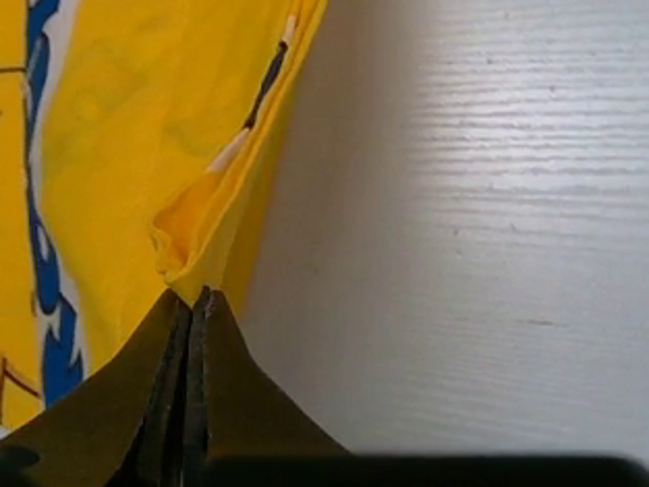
(1) How far does the point at <23, 23> lie from the point of view of this shot? Report lengths in centimetres. Answer in a sentence.
Solution: The point at <23, 23> is at a depth of 33.7 cm.
(2) What's the distance to the surface at <430, 34> from the camera position? Report lengths in centimetres. Answer in a sentence.
Solution: The camera is separated from the surface at <430, 34> by 29.9 cm.
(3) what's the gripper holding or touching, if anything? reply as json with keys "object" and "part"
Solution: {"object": "yellow printed fabric", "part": "folded corner"}
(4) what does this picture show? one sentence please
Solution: a close-up of a dark gripper pinching the corner of a yellow patterned cloth on a light wood-grain surface.
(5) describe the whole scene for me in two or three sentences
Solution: a yellow piece of fabric with blue, white and dark printed markings lies on the left side of a pale, wood-grained surface. a dark two-fingered gripper reaches in from the bottom and its closed tips are at a folded corner of the fabric. the right side of the surface is bare and has a bright, shiny patch of reflected light.
(6) what depth is the surface at <579, 272> at
Report lengths in centimetres. Answer in a sentence.
Solution: In this image, the depth of the surface at <579, 272> is roughly 28.1 cm.
